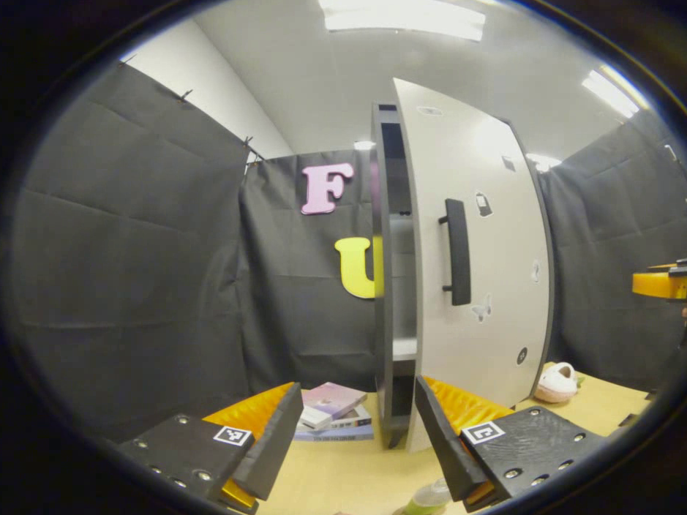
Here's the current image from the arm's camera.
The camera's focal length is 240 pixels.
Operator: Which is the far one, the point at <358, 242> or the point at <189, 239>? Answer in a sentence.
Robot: The point at <358, 242>, it's more distant.
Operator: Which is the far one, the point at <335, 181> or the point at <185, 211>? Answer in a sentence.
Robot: The point at <335, 181>, it's more distant.
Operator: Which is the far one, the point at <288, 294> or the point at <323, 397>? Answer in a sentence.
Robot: The point at <288, 294>, it's more distant.
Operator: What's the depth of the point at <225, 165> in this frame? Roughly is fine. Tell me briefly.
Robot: Roughly 107 centimetres from the viewpoint.
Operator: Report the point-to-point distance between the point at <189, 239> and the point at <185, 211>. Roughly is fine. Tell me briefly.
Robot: Straight line: 14 centimetres.
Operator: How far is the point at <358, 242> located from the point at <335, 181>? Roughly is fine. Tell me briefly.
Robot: Just about 43 centimetres.
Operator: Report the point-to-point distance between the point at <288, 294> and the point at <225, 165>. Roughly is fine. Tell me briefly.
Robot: Estimated: 86 centimetres.
